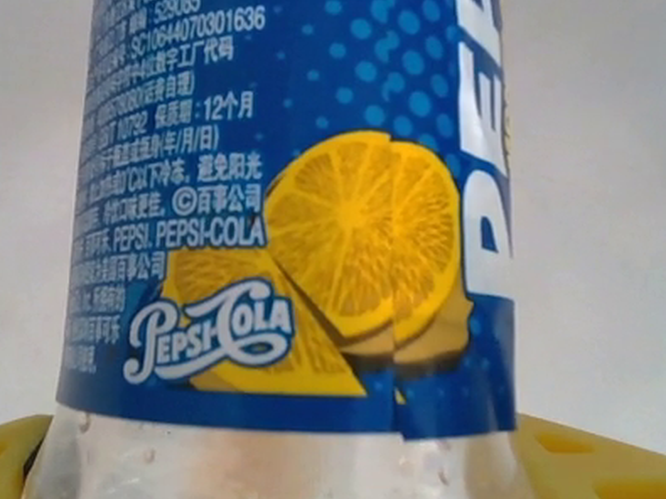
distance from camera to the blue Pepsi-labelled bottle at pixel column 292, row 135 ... 65 mm
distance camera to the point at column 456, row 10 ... 75 mm
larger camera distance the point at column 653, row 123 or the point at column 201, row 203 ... the point at column 653, row 123
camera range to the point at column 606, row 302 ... 301 mm
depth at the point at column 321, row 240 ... 65 mm
